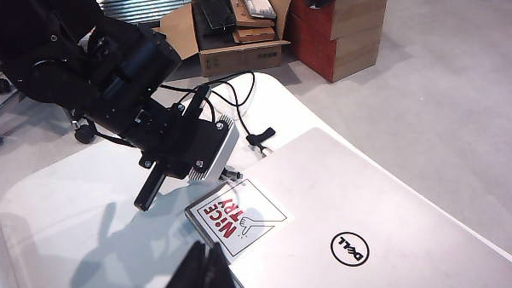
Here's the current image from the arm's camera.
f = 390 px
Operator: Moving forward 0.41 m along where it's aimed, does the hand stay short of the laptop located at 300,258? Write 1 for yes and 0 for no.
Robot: 0
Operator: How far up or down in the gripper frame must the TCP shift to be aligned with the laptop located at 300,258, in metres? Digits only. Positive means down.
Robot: +0.270
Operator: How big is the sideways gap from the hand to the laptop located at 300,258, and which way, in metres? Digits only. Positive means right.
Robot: +0.063
